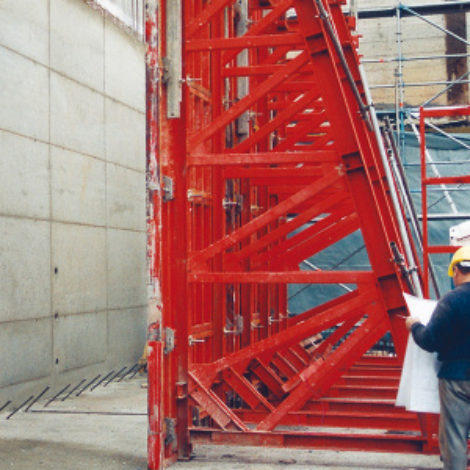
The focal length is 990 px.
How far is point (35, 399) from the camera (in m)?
11.67
